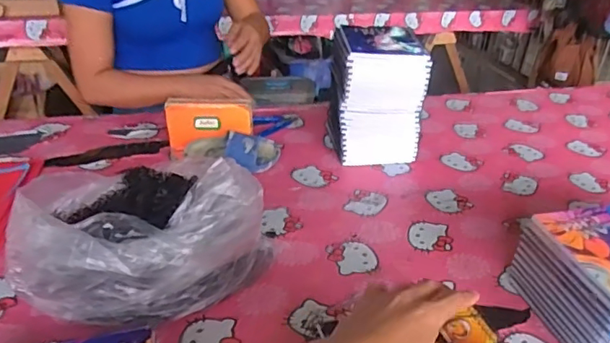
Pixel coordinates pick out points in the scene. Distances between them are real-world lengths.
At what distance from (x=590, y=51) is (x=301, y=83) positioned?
4.344 ft

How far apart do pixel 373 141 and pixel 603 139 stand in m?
0.62

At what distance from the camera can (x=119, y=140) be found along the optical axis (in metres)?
1.19

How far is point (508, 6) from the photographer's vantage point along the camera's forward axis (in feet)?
8.79

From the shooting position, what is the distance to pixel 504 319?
0.70 metres

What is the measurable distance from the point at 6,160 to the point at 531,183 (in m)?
1.02

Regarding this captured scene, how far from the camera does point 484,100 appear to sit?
4.805 feet

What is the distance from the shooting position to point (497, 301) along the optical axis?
72.8 centimetres

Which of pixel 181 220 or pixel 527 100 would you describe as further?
pixel 527 100

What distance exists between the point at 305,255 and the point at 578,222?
40.3cm

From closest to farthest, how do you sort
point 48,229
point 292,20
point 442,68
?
point 48,229 → point 292,20 → point 442,68

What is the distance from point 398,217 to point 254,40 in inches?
20.51

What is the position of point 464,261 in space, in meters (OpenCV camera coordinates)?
(0.254, 0.142, 0.823)

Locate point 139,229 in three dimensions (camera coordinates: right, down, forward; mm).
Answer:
(-200, 72, 670)

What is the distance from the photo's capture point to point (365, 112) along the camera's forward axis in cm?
104.8

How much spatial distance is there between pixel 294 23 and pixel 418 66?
4.769 ft

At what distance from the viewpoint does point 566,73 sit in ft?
7.62

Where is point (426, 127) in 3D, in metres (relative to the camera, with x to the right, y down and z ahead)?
(0.292, -0.106, 1.266)

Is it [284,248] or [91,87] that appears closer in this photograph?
[284,248]

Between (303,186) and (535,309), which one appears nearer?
(535,309)

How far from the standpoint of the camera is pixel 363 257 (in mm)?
828

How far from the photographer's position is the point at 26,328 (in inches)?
28.04

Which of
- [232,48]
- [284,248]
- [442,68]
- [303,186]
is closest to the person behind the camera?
[284,248]
